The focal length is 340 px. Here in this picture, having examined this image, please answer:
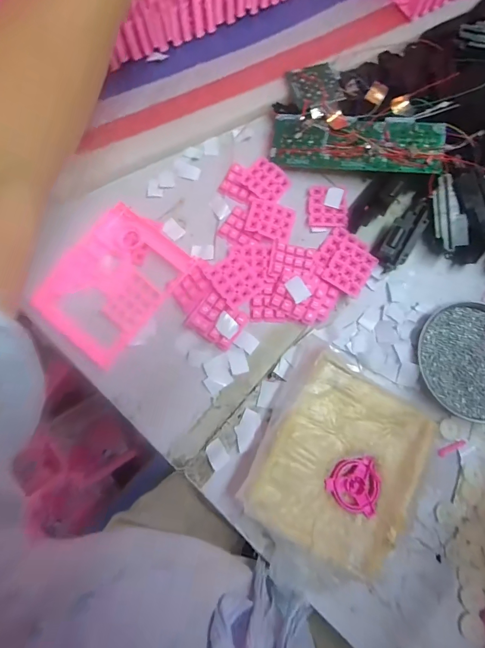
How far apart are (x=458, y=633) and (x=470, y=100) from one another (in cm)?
59.1

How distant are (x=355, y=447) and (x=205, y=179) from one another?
384mm

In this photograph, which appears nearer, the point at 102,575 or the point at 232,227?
the point at 102,575

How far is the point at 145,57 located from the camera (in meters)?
0.474

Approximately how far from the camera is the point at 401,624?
14.53 inches

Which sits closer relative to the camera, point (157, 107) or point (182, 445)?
point (182, 445)

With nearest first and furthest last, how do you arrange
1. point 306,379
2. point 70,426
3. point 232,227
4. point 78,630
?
point 78,630 < point 306,379 < point 232,227 < point 70,426

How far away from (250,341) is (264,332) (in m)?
0.020

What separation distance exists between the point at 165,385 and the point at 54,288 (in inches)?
6.96

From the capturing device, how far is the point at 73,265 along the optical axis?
430 mm

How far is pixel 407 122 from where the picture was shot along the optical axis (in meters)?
0.398

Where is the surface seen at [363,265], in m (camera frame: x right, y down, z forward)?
(0.151, -0.074, 0.408)

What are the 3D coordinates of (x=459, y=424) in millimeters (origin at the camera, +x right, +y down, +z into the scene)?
(253, 115, 392)

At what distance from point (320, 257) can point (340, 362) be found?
0.132 meters

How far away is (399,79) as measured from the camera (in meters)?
0.417

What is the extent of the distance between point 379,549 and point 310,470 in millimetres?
94

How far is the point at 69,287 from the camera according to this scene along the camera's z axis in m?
0.427

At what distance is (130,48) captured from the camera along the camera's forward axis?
45.7 cm

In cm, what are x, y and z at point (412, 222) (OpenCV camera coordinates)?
(21.6, -12.9, 40.4)

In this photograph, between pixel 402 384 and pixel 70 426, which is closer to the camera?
pixel 402 384

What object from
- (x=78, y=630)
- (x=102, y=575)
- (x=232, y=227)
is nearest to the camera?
(x=78, y=630)

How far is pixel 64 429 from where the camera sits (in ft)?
2.518

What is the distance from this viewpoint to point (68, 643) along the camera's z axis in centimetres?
17.7
